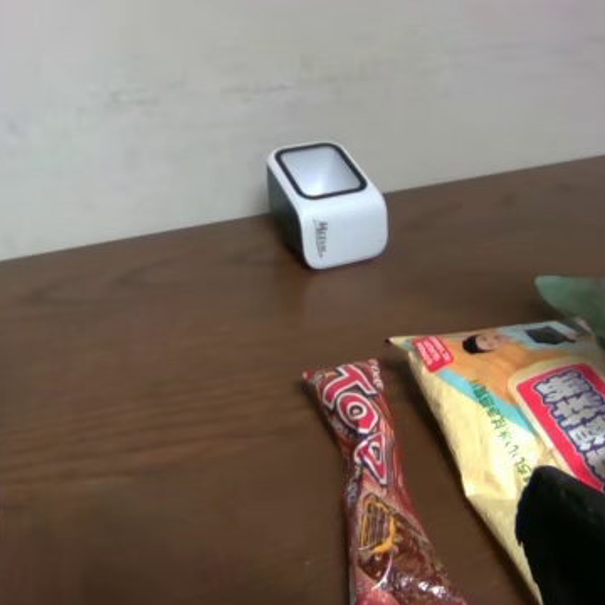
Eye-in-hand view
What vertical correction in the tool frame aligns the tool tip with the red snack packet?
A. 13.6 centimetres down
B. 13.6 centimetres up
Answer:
A
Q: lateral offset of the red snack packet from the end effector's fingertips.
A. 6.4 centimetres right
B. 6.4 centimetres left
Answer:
A
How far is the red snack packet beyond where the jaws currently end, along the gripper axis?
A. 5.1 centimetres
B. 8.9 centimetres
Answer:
B
